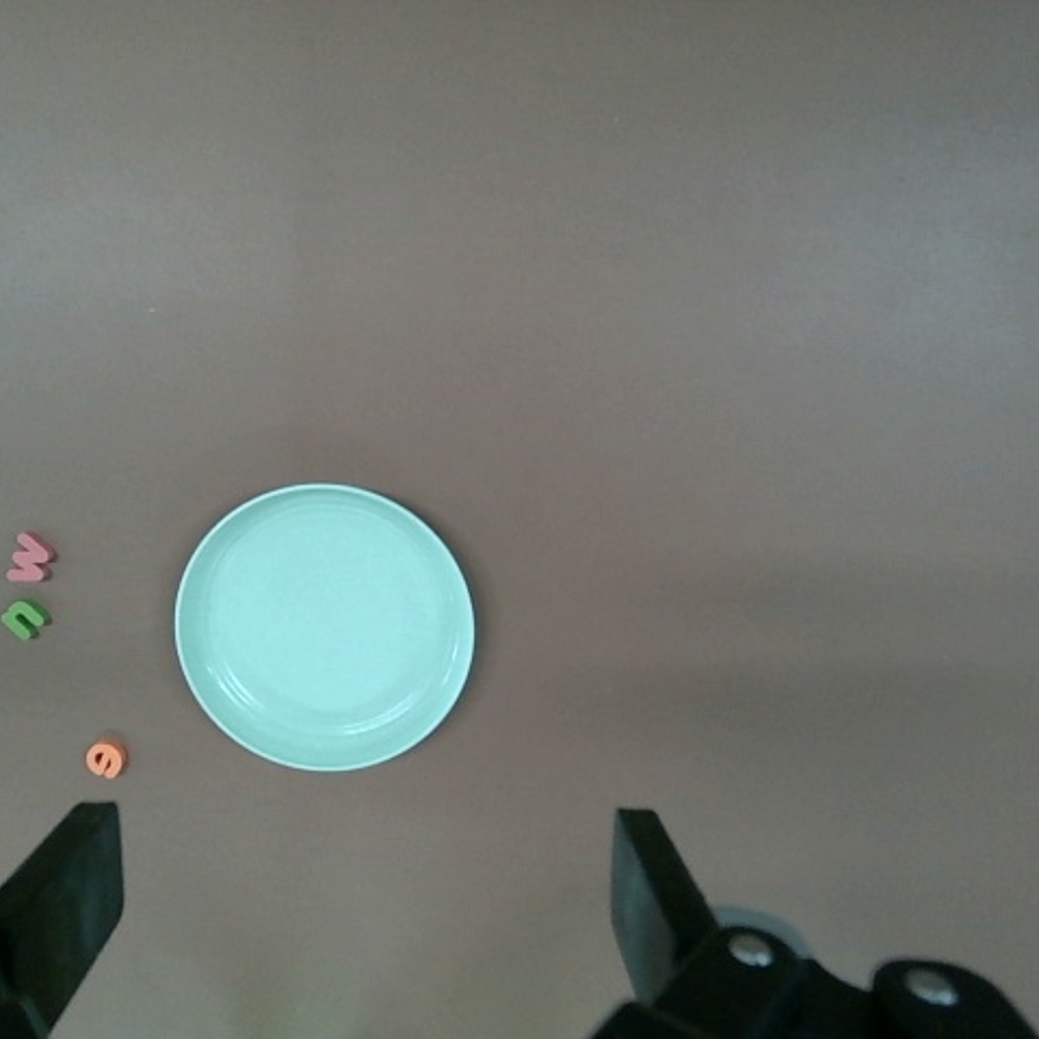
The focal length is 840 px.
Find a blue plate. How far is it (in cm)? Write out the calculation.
Location: (321, 607)
Edge pixels: (176, 627), (472, 627)
Size in the image = 472 - 176 = 296 px
Physical size ≈ 19.8 cm
Depth = focal length * physical size / size in the image = 840 * 19.8 / 296 = 56.2 cm
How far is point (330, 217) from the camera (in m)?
0.53
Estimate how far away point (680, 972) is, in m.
0.10
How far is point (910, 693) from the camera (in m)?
0.57
